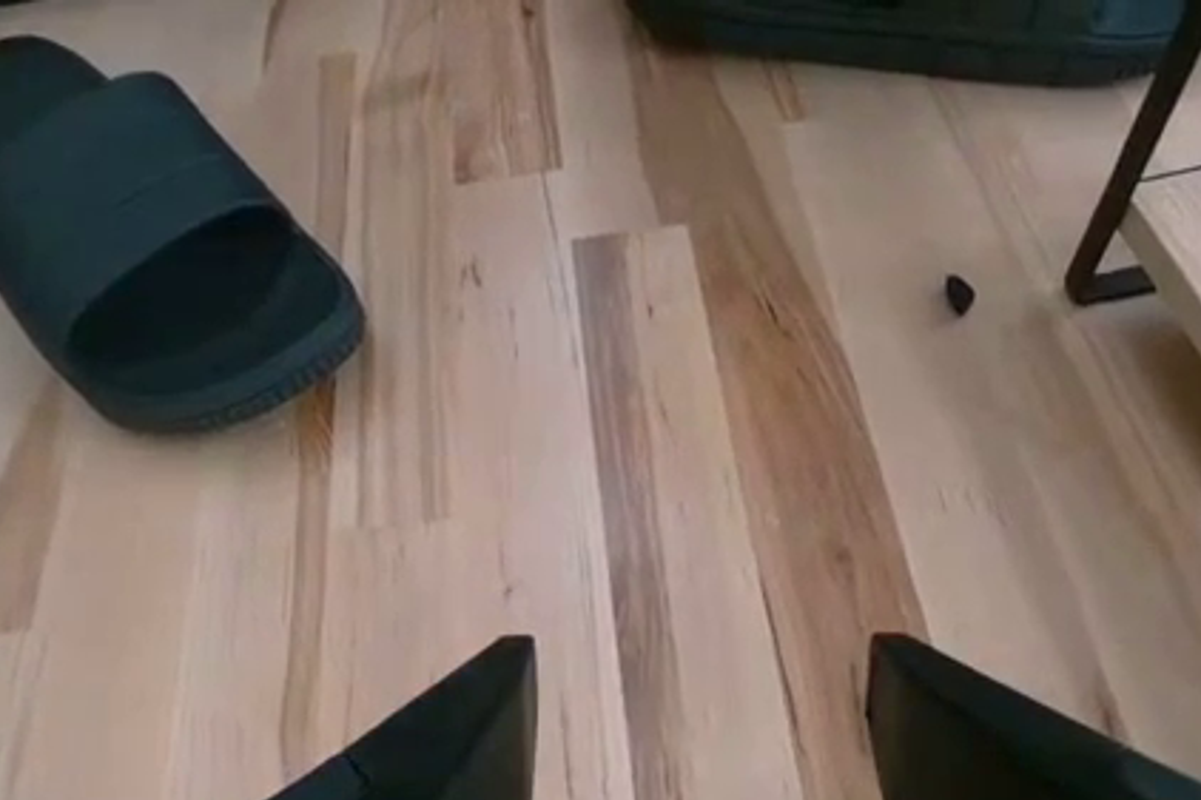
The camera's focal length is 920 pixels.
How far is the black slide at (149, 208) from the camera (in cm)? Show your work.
Real span ≈ 9.0 cm
Opposite edges: (22, 323), (223, 142)
Span in pixels = sqrt((223 - 22)^2 + (323 - 142)^2) = 270 px
Depth = focal length * real span / span in pixels = 920 * 9.0 / 270 = 30.7 cm
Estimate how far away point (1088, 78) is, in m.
0.366
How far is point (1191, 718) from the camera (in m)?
0.245
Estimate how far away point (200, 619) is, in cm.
28.3
